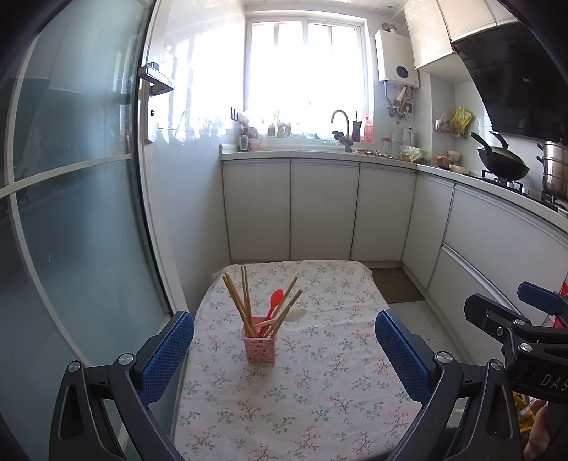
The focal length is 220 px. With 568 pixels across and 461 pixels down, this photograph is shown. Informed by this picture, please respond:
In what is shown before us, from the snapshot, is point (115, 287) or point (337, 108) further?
point (337, 108)

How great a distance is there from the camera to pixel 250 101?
1.56 meters

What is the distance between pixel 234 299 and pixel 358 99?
194.2cm

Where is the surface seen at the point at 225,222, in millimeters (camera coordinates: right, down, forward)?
(-374, -167, 1337)

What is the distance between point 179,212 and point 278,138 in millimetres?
1233

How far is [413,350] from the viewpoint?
7.2cm

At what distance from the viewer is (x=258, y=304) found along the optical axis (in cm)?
70.6

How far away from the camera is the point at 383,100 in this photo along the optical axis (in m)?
1.41

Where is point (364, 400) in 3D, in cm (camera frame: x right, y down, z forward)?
(17.9, 34.2, 38.3)

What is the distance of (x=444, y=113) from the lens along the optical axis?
1121 mm

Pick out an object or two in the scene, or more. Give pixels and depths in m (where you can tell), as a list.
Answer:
- pink perforated holder (260,349): 0.471 m
- red spoon (274,301): 0.503 m
- sink tap (348,142): 1.450 m
- glass door (78,213)
- wok (502,161)
- white spoon (295,315): 0.660 m

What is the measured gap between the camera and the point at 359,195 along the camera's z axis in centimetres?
124.8

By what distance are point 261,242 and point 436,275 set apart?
1.08 metres

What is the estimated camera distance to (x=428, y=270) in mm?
1096

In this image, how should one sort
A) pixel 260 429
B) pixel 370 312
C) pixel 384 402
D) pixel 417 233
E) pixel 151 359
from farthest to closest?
pixel 417 233
pixel 370 312
pixel 384 402
pixel 260 429
pixel 151 359

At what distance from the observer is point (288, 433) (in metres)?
0.32

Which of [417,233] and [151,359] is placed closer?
[151,359]

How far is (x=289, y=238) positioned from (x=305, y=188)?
1.098ft
